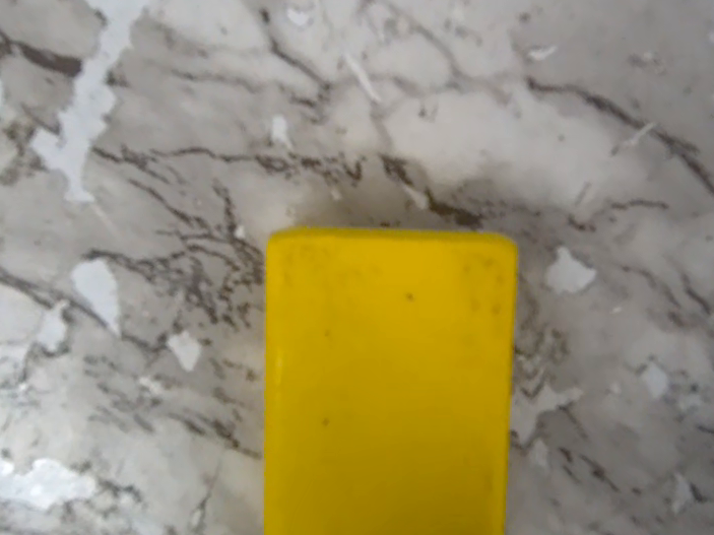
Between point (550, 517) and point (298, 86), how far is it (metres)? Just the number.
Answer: 0.070
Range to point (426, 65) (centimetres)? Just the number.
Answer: 9.2
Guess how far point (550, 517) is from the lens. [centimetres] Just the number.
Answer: 10.4
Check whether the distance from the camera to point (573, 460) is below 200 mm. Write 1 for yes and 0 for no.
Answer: 1
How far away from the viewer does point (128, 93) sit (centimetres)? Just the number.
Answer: 9.0
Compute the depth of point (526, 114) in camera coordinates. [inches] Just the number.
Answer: 3.7
